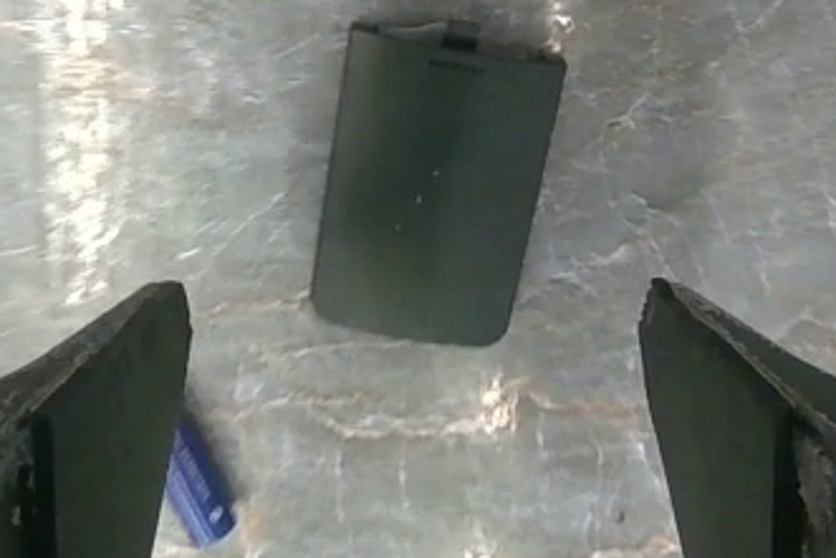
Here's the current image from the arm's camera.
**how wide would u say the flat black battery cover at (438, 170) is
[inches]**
The flat black battery cover at (438, 170) is roughly 1.5 in across.

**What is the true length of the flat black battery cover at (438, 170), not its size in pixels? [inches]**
The physical length of the flat black battery cover at (438, 170) comes to roughly 2.4 in.

